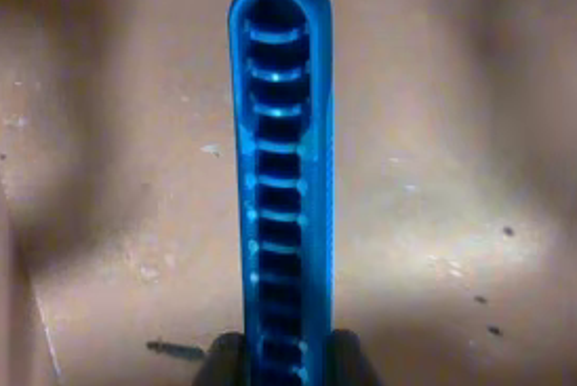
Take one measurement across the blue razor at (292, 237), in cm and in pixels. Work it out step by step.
True size: about 1.1 cm
Edge pixels: (241, 237), (331, 237)
Size in the image = 331 - 241 = 90 px
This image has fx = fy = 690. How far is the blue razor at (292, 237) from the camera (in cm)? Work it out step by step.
Depth = focal length * true size / size in the image = 690 * 1.1 / 90 = 8.4 cm
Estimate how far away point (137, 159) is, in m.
0.145
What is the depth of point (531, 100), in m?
0.148
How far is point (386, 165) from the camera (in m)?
0.150
